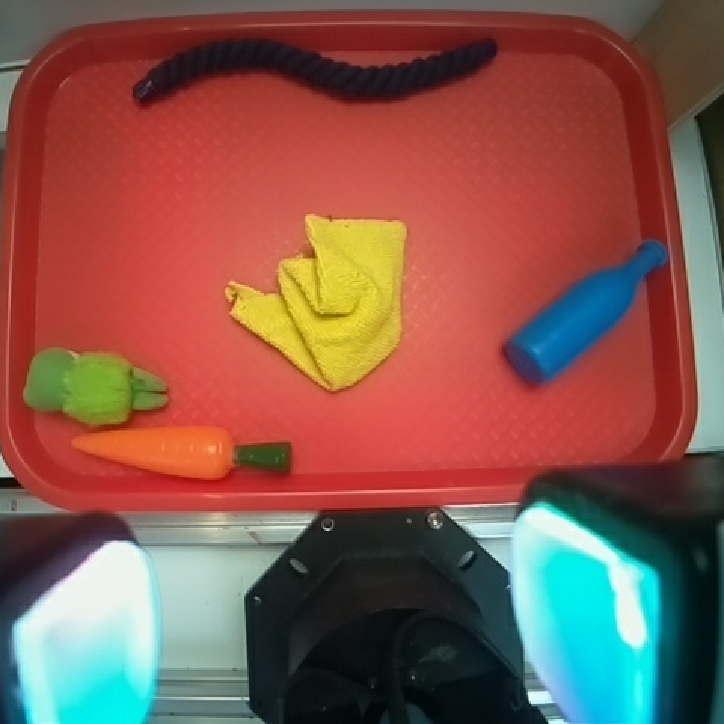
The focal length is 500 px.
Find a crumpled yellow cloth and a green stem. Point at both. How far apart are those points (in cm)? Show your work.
Crumpled yellow cloth: pixel (331, 297), depth: about 26.2 cm
Green stem: pixel (264, 456), depth: about 28.0 cm
Difference in the image plane: about 9.4 cm
Depth difference = 28.0 - 26.2 = 1.8 cm
Straight-line distance = sqrt(difference in the image plane^2 + depth difference^2) = sqrt(9.4^2 + 1.8^2) = 9.6 cm
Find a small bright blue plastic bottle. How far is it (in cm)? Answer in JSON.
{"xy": [578, 317], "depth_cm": 27.8}
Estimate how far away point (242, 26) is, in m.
0.295
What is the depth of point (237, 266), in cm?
29.8
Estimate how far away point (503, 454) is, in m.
0.291
